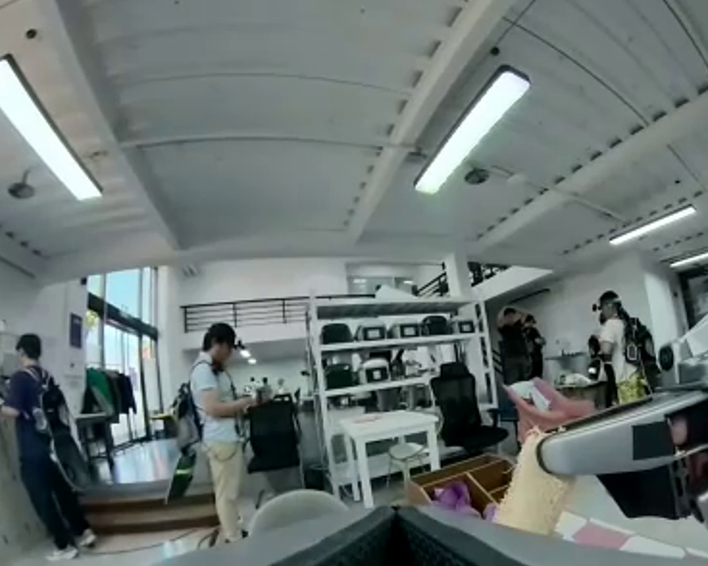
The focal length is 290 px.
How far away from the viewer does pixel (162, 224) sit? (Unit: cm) 260.8 cm.
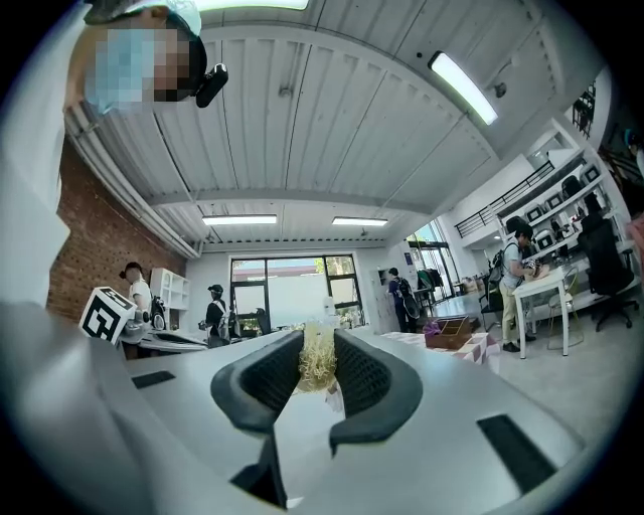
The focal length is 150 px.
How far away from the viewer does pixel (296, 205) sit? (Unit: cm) 270.5 cm.
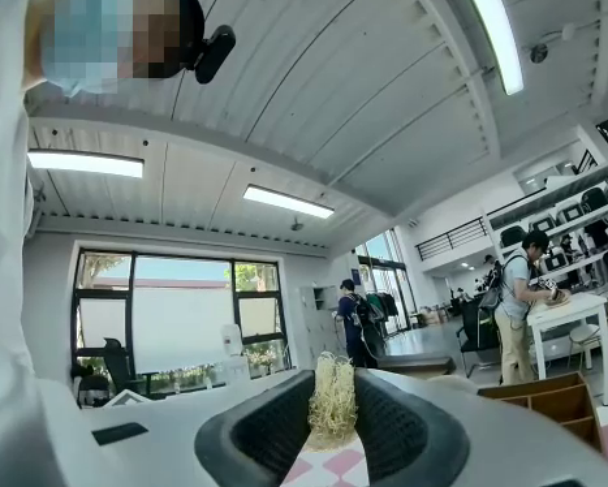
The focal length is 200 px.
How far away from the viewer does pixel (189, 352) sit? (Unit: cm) 266.2 cm.
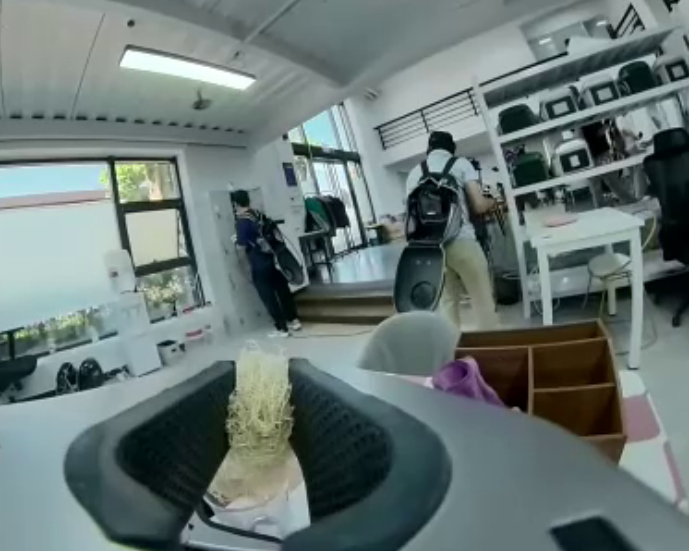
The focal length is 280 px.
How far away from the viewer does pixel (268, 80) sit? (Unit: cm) 264.3 cm.
